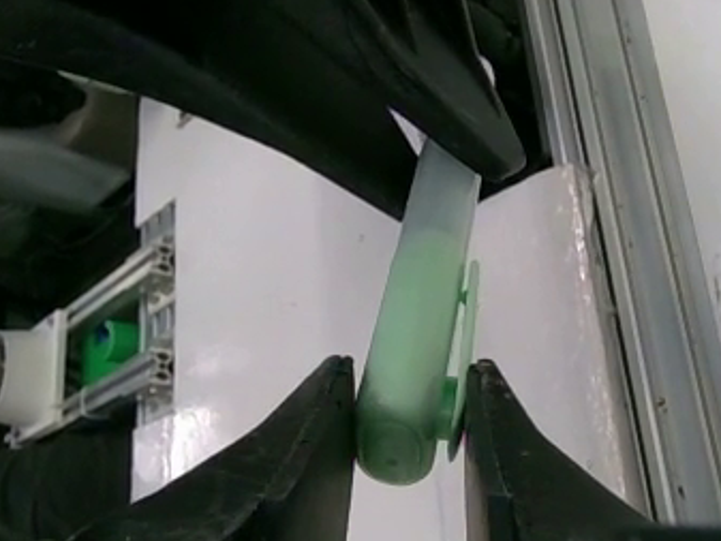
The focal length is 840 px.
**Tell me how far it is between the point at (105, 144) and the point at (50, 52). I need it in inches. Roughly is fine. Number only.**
111

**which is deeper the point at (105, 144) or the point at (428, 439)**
point at (105, 144)

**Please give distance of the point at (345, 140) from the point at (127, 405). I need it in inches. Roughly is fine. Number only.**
32

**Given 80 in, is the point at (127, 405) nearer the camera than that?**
Yep.

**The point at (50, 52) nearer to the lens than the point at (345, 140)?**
Yep.

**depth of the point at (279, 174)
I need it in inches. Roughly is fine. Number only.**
31

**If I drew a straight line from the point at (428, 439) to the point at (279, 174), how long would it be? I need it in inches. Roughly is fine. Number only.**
26

